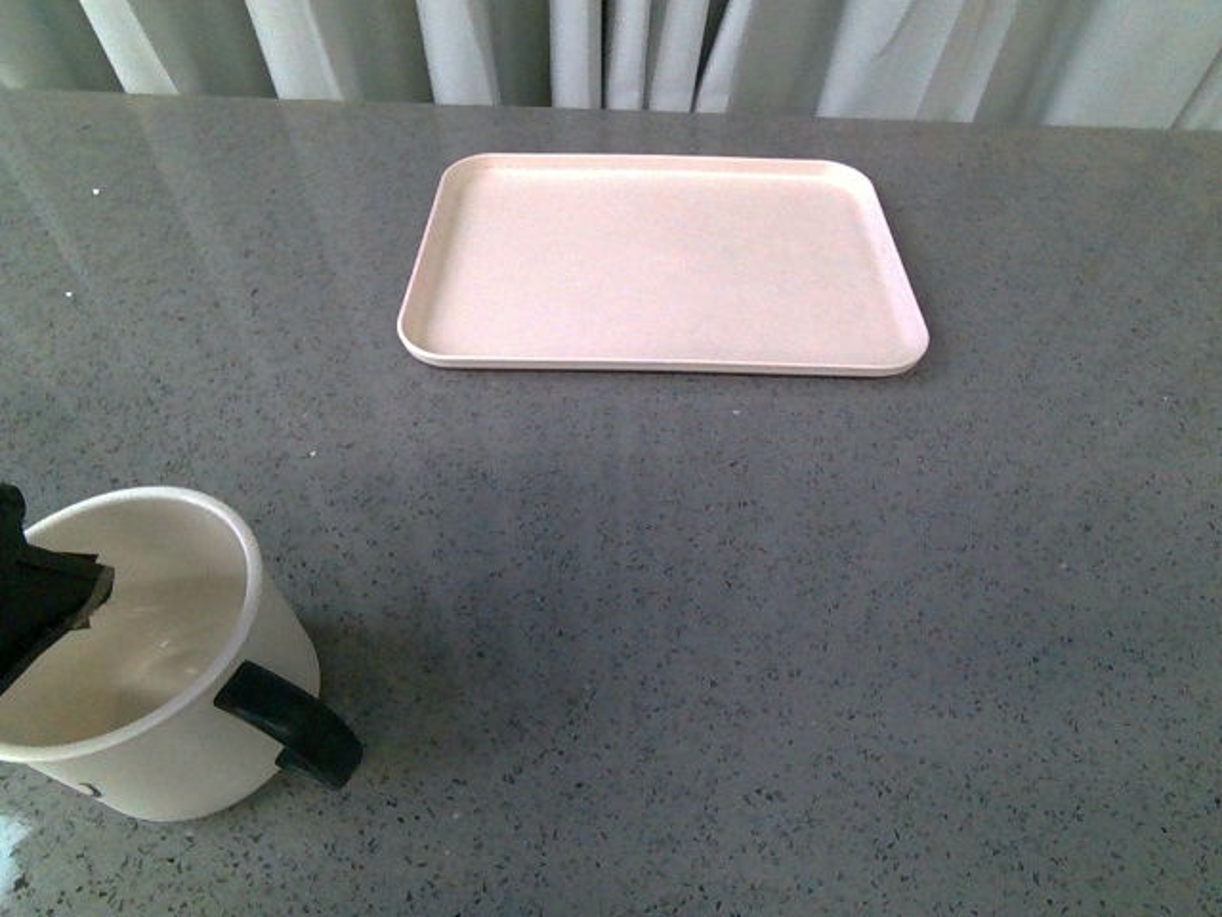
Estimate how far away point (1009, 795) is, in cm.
29.0
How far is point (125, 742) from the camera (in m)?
0.206
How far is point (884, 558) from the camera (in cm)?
35.6
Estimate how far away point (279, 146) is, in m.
0.591
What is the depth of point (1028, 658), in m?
0.327
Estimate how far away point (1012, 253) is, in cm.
51.6
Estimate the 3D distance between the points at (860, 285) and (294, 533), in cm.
37.3
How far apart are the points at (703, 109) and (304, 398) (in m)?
0.419
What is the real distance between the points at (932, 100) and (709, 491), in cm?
45.5
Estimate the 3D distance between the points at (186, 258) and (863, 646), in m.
0.480
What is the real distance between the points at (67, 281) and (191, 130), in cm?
20.4
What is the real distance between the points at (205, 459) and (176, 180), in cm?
30.2
